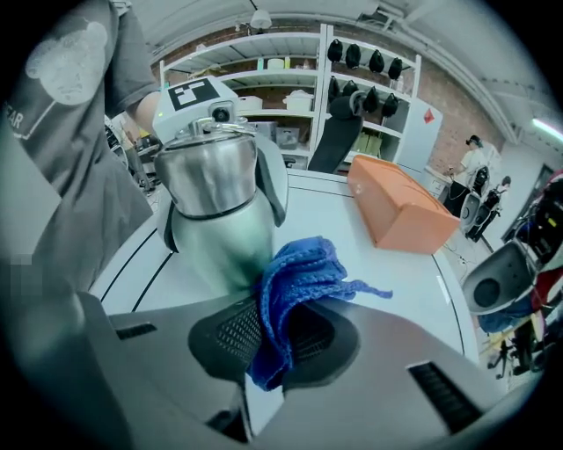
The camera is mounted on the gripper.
From where the camera is, is the orange box located at (400, 211) the more distant one compared to pixel (212, 117)? -> Yep
Which one is more in the foreground, pixel (373, 256) or pixel (171, 306)? -> Pixel (171, 306)
Who is nearer to the camera, pixel (376, 155) or pixel (305, 230)? -> Pixel (305, 230)
Estimate how far from the lens pixel (376, 258) is. -> 0.166 m
What distance separates pixel (328, 230) from the camera? -> 0.207 m
Tell me how far it is between pixel (212, 117) and the orange box located at (400, 211). -> 0.241 m
